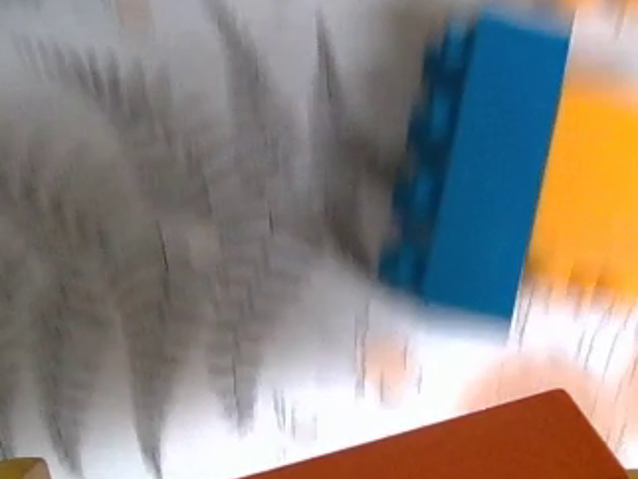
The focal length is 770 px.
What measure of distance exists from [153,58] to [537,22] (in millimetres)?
85

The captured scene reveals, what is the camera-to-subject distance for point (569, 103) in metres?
0.154

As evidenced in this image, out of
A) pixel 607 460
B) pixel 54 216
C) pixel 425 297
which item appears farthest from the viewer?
pixel 54 216

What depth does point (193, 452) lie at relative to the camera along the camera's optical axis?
179 millimetres

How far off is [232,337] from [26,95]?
72 millimetres

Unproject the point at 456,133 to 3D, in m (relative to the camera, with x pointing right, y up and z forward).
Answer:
(0.027, 0.021, 0.151)

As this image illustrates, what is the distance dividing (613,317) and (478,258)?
0.183 feet

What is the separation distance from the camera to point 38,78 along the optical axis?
174mm

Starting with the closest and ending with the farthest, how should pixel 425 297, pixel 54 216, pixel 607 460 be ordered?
pixel 607 460 < pixel 425 297 < pixel 54 216

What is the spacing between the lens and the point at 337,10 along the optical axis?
0.180m

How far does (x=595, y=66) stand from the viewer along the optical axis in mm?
186

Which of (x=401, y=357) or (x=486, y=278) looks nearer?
(x=486, y=278)

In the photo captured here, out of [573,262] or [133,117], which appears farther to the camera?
[133,117]

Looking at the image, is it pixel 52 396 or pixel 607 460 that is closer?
pixel 607 460

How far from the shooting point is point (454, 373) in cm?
18.4

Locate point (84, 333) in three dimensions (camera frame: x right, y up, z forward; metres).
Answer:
(-0.053, -0.021, 0.176)

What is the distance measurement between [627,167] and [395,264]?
0.051m

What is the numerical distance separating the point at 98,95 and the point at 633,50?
12.9 centimetres

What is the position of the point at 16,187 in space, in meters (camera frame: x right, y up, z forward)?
(-0.068, 0.012, 0.174)

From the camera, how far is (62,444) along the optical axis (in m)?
0.176

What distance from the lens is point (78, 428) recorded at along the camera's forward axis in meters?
0.176

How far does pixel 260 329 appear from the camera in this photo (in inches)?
7.07
